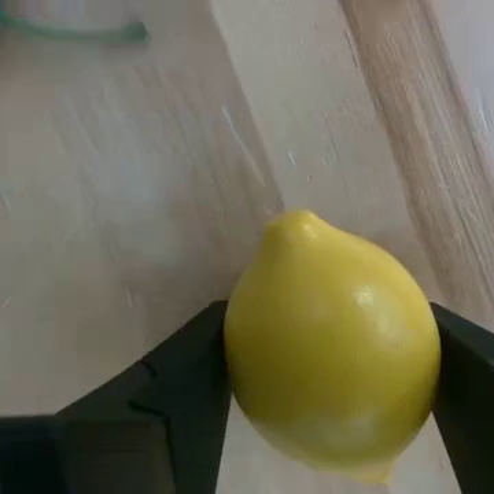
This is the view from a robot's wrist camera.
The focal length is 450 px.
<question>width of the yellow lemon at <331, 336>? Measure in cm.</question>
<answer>approx. 4.4 cm</answer>
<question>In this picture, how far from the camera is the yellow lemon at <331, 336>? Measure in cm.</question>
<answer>approx. 8.0 cm</answer>
